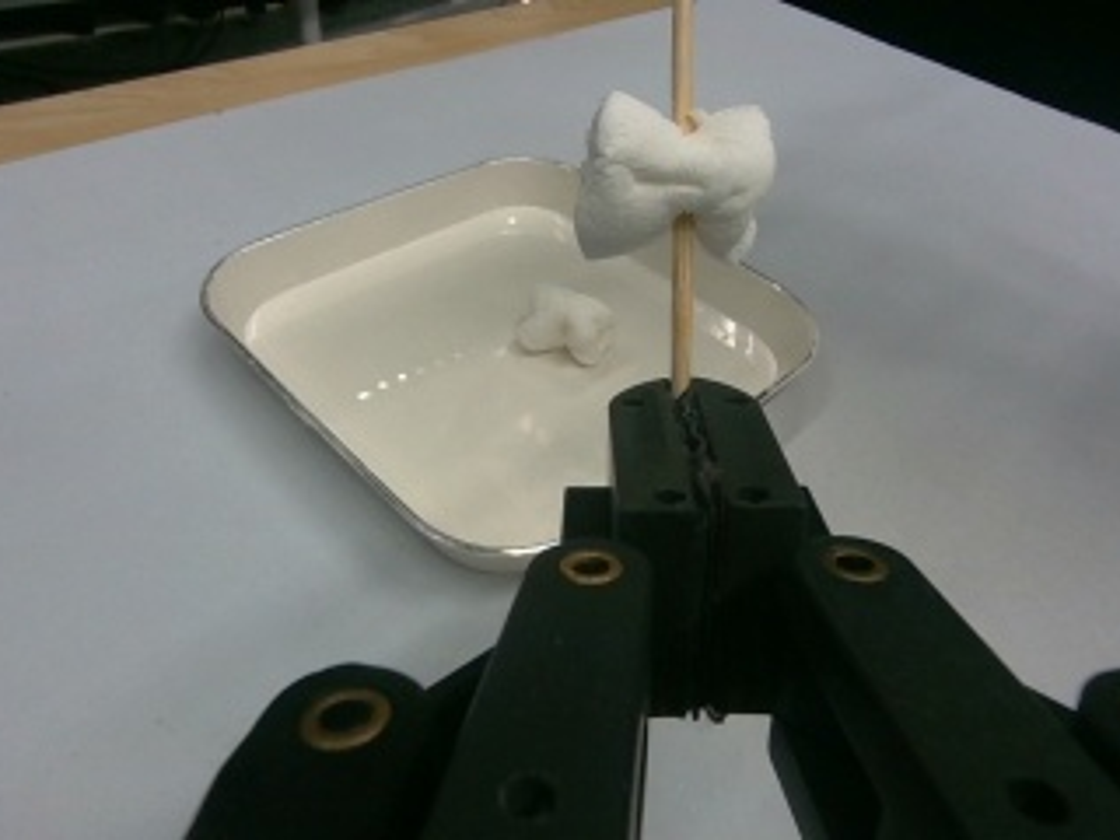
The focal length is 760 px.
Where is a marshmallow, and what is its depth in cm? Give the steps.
Pixel: (572, 323)
Edge pixels: (527, 315), (612, 336)
Size in the image = sqrt((612 - 527)^2 + (336 - 315)^2) = 88 px
True size ≈ 2.8 cm
Depth = focal length * true size / size in the image = 760 * 2.8 / 88 = 24.2 cm
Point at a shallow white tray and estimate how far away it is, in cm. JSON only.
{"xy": [372, 306], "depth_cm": 25.1}
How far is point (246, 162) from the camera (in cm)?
30.6
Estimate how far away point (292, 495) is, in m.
0.197
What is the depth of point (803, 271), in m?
0.300
